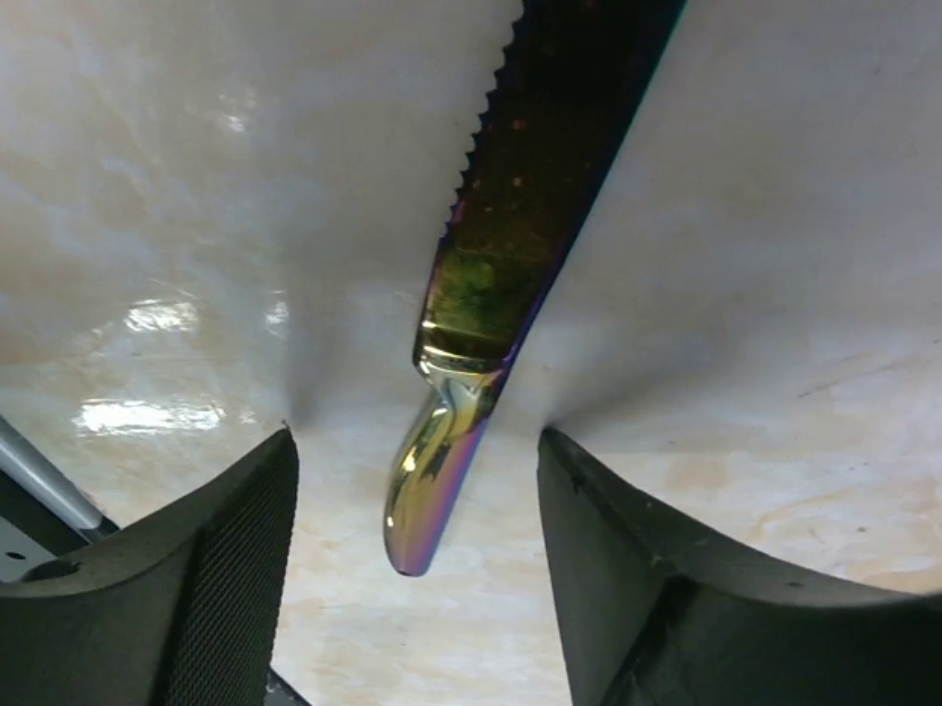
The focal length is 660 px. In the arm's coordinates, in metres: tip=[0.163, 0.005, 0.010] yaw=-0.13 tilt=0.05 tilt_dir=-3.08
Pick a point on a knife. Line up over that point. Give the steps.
Knife: pixel (582, 53)
Where the gripper would land: (417, 447)
Offset right in the image ~ 0.019 m
Offset up in the image ~ 0.090 m
Image right, in the arm's axes = (cos(yaw), sin(yaw)) = (cos(-0.13), sin(-0.13)) = (0.992, -0.130)
Image up, in the arm's axes = (-sin(yaw), cos(yaw)) = (0.130, 0.992)
Move = offset right * image right + offset up * image up = 0.019 * (0.992, -0.130) + 0.090 * (0.130, 0.992) = (0.031, 0.087) m
Target = tip + move = (0.163, 0.005) + (0.031, 0.087) = (0.194, 0.092) m
Length of the move = sqrt(0.031**2 + 0.087**2) = 0.092 m
Lined up already (within 0.02 m)? 0.092 >= 0.02, so no
